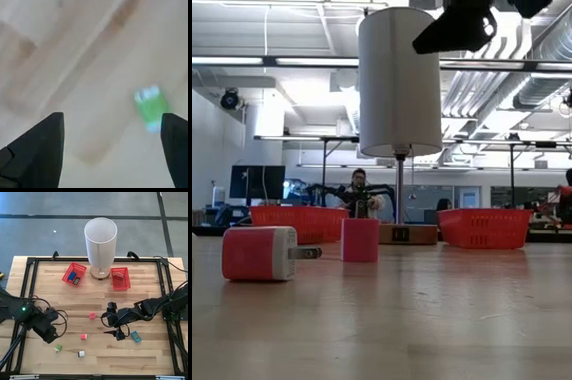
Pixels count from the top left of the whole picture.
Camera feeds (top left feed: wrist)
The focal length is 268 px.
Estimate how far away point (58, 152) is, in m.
0.090
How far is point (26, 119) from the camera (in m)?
0.288
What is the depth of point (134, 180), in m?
0.311
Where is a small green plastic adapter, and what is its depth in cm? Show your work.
Pixel: (150, 105)
Edges: (139, 115), (167, 101)
Apparent size = √((167 − 139)² + (115 − 101)²) = 31 px
Physical size ≈ 3.4 cm
Depth = focal length × physical size ÷ apparent size = 268 × 3.4 ÷ 31 = 29.4 cm
